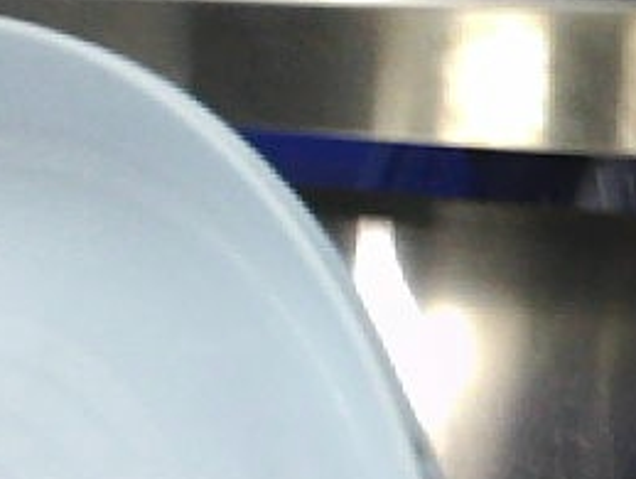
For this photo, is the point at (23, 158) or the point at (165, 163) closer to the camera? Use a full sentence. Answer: Between the point at (23, 158) and the point at (165, 163), the one that comes first in depth is the point at (165, 163).
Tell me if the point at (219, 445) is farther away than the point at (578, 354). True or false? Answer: false
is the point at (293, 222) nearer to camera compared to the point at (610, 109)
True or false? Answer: true
